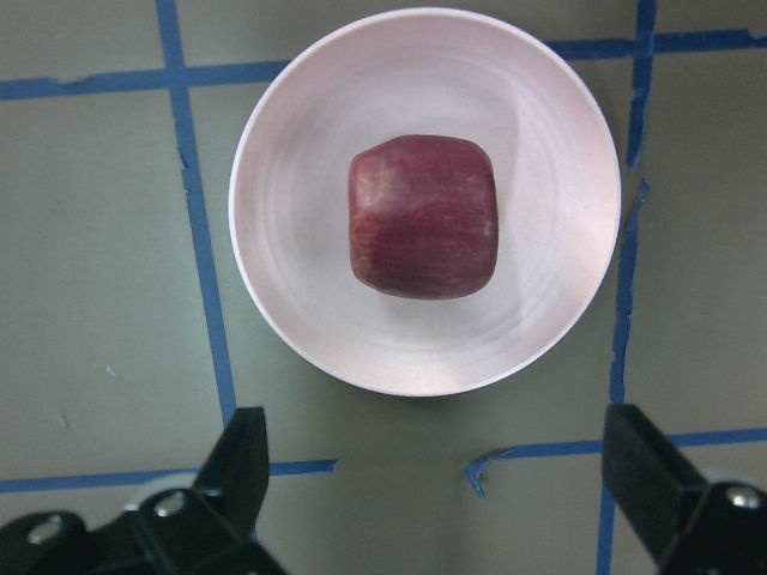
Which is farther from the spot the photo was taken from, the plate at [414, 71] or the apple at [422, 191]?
plate

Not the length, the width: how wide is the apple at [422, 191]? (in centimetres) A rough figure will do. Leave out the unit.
6

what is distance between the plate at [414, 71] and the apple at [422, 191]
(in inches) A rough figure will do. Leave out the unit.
3

